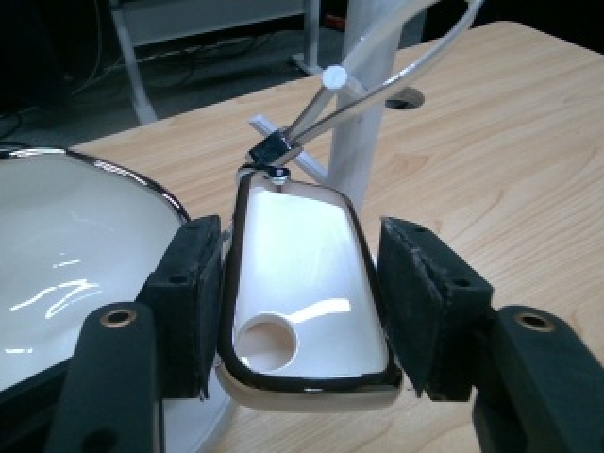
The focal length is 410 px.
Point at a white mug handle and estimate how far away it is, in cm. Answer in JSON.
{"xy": [301, 302], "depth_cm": 9.1}
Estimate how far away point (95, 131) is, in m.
1.533
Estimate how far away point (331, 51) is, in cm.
200.3
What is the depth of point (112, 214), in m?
0.212
